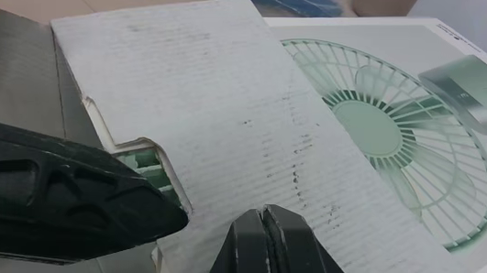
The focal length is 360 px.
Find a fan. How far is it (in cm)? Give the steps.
Location: (410, 136)
Endpoints: (333, 43), (486, 225)
Apparent size = √((486 - 333)² + (225 - 43)²) = 238 px
True size ≈ 10.5 cm
Depth = focal length × true size / apparent size = 360 × 10.5 / 238 = 15.9 cm
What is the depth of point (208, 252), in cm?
9.8
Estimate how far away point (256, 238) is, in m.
0.076
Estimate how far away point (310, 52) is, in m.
0.165
